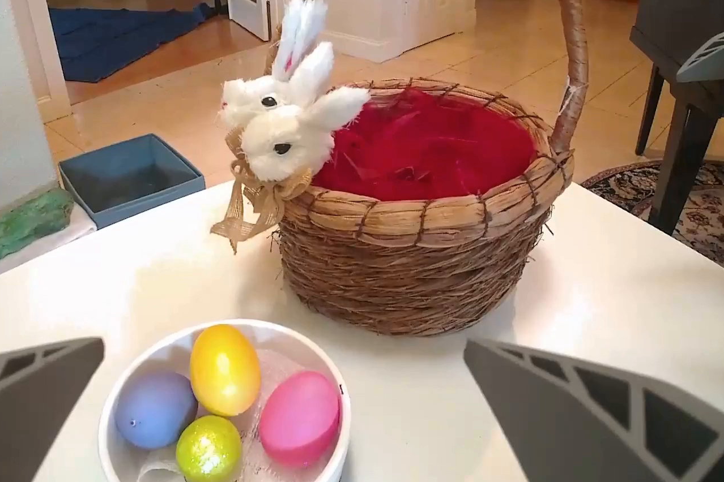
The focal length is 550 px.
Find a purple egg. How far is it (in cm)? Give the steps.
Location: (154, 403)
Opposite edges: (114, 415), (196, 403)
Span in pixels = √((196 − 114)² + (415 − 403)²) = 83 px
Actual span ≈ 4.5 cm
Depth = focal length × actual span ÷ span in pixels = 550 × 4.5 ÷ 83 = 29.8 cm
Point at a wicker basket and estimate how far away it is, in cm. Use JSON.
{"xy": [421, 266], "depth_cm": 34.8}
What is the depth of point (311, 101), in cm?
35.6
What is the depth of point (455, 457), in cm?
31.9
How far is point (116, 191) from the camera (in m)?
1.755
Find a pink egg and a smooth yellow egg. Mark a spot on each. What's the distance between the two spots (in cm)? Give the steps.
Pink egg: at (301, 414), depth ≈ 28.9 cm
Smooth yellow egg: at (225, 360), depth ≈ 30.7 cm
Difference in the image plane ≈ 4.9 cm
Depth difference = 30.7 − 28.9 = 1.8 cm
Distance = √(difference in the image plane² + depth difference²) = √(4.9² + 1.8²) = 5.2 cm
